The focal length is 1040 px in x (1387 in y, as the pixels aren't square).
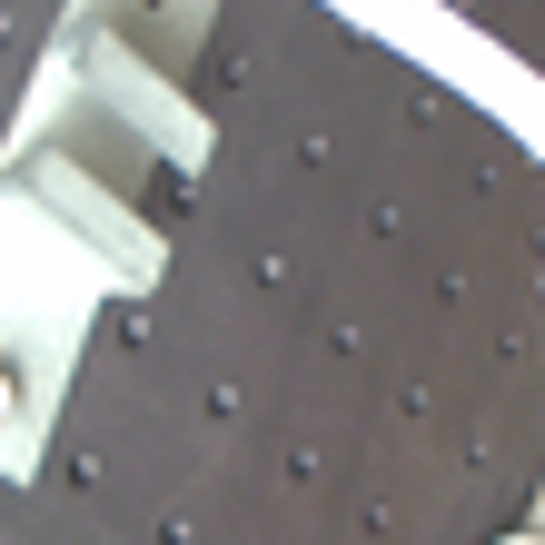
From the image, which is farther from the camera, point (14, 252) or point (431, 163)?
point (431, 163)

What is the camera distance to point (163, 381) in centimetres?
22.2

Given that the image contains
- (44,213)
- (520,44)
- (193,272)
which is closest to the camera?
(44,213)

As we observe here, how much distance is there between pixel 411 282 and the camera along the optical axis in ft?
0.848

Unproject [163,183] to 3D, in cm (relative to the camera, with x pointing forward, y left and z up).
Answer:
(22.3, 2.3, 1.4)

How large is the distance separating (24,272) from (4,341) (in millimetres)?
11

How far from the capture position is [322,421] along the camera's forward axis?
9.59 inches

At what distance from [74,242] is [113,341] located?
3.3 centimetres

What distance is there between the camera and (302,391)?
0.240 meters

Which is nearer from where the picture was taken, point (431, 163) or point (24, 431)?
point (24, 431)

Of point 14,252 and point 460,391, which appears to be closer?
point 14,252

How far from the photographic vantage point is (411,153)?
0.259 meters

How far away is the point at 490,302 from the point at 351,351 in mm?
46

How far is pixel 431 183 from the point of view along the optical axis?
262mm

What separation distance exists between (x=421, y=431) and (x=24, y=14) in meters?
0.124

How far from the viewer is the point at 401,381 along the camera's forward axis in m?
0.256

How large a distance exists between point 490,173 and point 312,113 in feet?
0.195

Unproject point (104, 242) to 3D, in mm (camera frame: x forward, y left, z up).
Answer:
(187, 30, 4)

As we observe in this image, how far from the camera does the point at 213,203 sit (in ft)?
0.749

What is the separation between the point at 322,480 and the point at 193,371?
0.040 metres

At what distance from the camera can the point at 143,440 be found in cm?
21.9

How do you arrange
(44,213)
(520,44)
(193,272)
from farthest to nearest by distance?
(520,44) > (193,272) > (44,213)

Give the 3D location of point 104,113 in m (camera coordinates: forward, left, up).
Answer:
(0.212, 0.035, 0.024)
